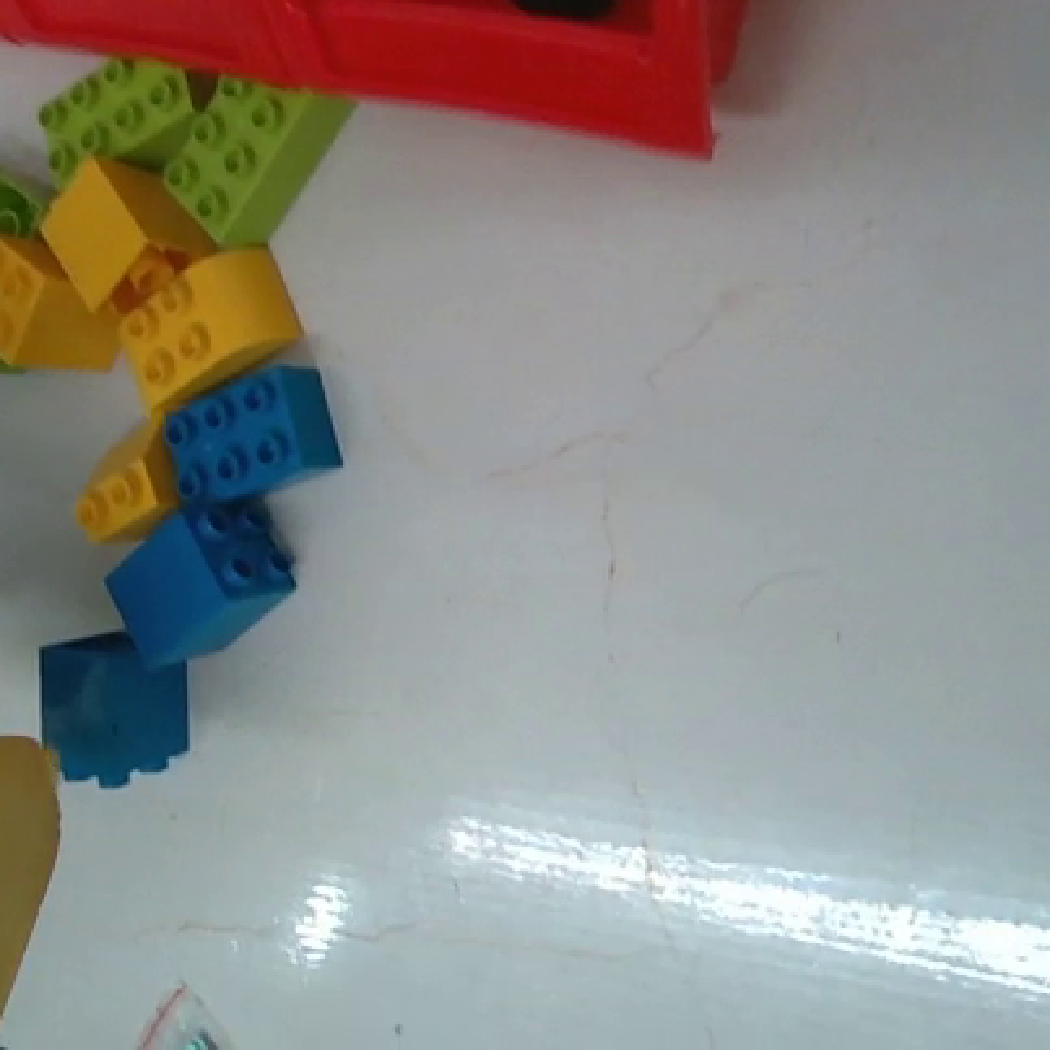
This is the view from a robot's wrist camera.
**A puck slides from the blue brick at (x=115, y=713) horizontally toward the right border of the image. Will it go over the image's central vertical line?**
yes

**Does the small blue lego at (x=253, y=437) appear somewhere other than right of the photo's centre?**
yes

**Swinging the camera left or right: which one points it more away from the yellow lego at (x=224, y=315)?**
right

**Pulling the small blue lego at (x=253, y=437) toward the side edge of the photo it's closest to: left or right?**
left

